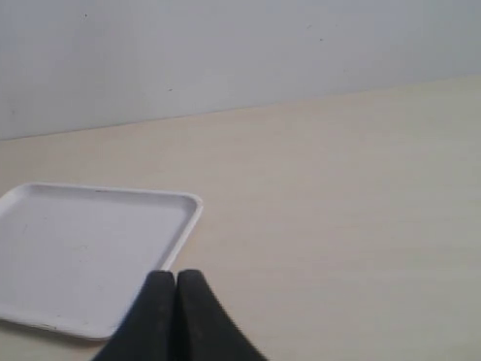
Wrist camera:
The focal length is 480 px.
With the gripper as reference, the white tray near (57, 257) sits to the left.
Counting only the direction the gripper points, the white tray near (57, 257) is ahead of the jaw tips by 31.5 centimeters.
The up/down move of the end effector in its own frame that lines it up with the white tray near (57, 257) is 17.0 centimeters down.
